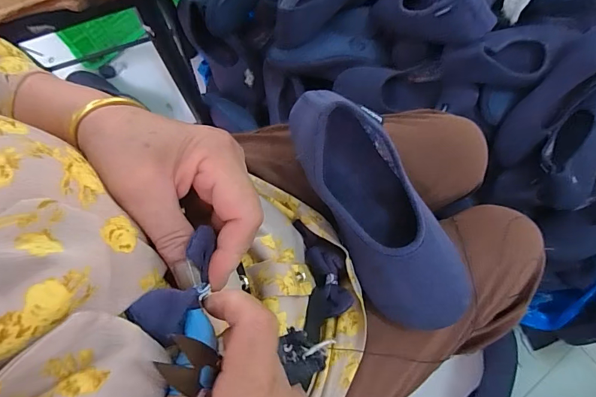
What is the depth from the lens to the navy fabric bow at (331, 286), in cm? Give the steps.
Edges: (315, 245), (340, 314)
True span parallel to the image plane ≈ 7.3 cm
Apparent span = √((340 - 315)² + (314 - 245)²) = 73 px
Focal length ≈ 380 px
Distance = focal length × true span / apparent span = 380 × 7.3 / 73 = 38.0 cm
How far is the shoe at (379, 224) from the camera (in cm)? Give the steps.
Edges: (320, 90), (440, 328)
True span parallel to the image plane ≈ 24.5 cm
Apparent span = √((440 - 320)² + (328 - 90)²) = 267 px
Distance = focal length × true span / apparent span = 380 × 24.5 / 267 = 34.9 cm
